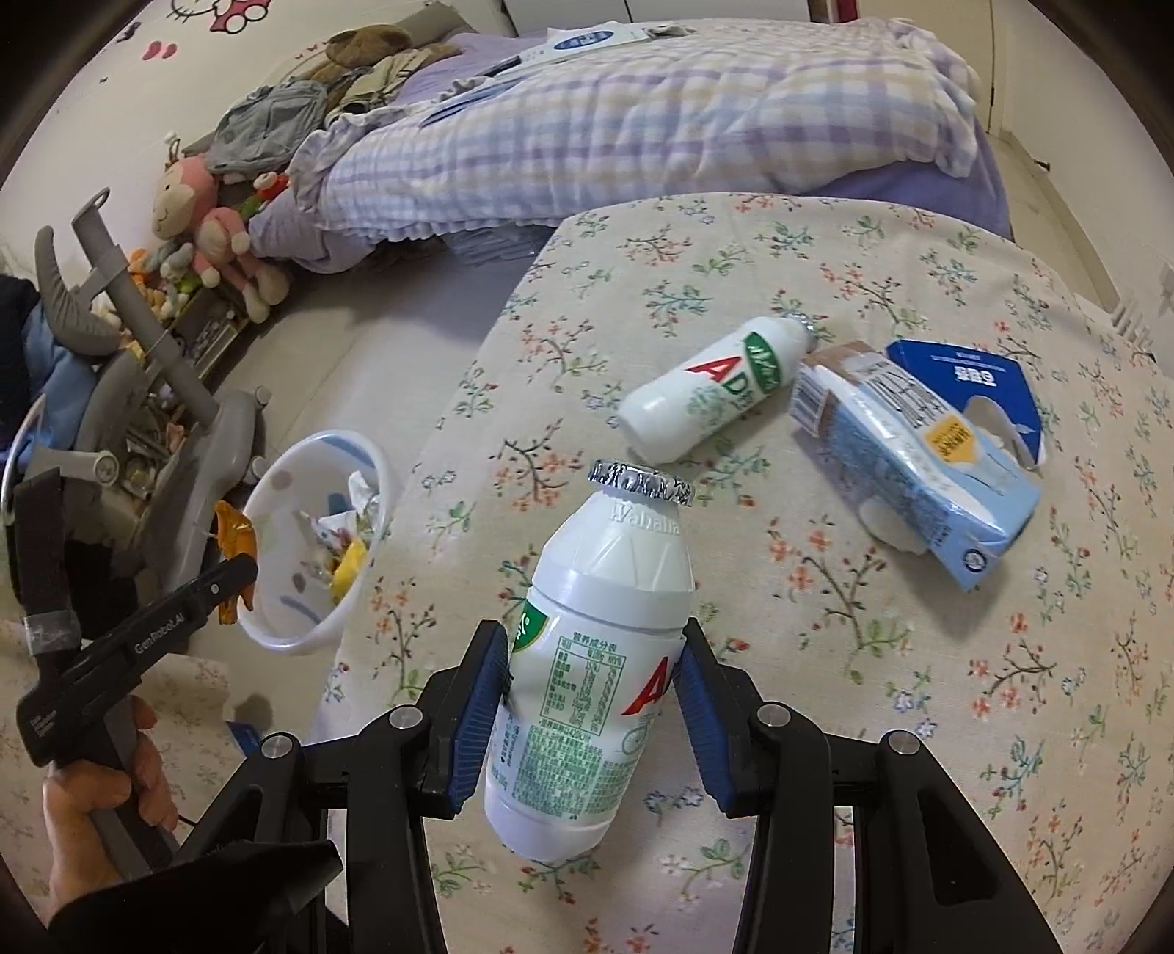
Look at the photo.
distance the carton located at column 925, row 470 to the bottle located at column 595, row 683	0.141m
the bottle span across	0.040m
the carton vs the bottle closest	The bottle
